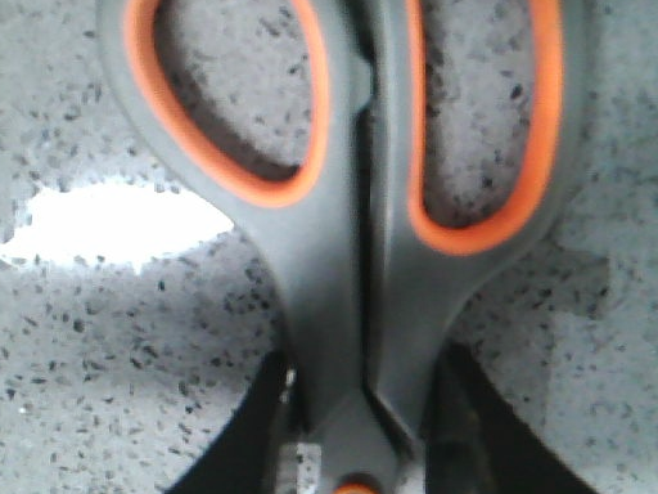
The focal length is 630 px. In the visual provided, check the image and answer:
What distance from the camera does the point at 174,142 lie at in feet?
0.344

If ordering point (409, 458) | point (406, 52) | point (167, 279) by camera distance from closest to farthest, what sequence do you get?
point (409, 458)
point (406, 52)
point (167, 279)

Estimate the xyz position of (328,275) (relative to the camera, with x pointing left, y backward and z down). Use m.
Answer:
(0.000, -0.109, 0.005)

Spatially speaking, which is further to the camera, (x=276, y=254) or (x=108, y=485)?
(x=108, y=485)

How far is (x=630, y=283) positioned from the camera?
0.119 metres

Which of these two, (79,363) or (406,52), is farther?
(79,363)

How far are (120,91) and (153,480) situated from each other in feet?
0.257

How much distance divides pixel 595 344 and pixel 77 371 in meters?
0.101

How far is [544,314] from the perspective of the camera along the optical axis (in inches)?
4.78

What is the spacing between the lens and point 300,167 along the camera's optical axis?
0.113m

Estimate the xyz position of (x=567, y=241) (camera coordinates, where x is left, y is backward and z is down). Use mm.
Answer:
(-45, -117, -1)

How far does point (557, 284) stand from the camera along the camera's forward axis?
12.0cm

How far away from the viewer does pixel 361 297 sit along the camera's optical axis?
113 millimetres

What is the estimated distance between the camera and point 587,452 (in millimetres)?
129

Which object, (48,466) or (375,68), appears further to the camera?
(48,466)

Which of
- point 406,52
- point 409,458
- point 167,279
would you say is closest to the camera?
point 409,458

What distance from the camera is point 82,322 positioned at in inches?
4.87

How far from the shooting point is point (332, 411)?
3.62 inches

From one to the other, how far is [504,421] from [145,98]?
2.92 inches

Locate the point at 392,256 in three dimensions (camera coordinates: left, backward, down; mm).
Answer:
(-11, -108, 2)

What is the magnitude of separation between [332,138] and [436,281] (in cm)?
3.0

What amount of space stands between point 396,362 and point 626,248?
0.049 metres
